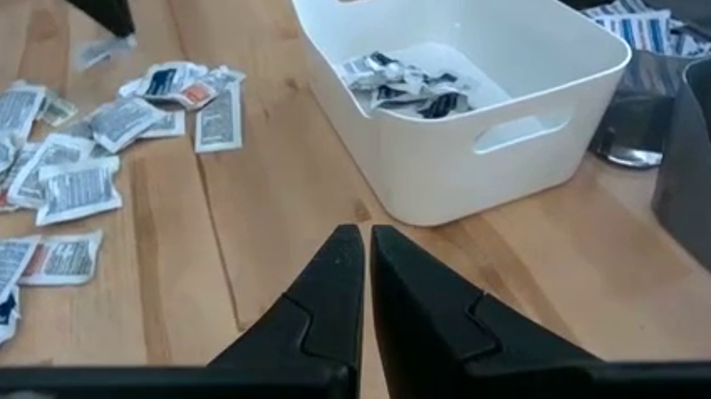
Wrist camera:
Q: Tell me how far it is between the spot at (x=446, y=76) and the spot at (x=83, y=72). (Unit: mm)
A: 302
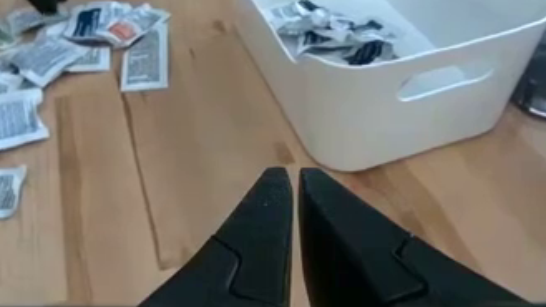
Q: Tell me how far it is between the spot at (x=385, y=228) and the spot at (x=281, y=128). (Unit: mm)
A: 256
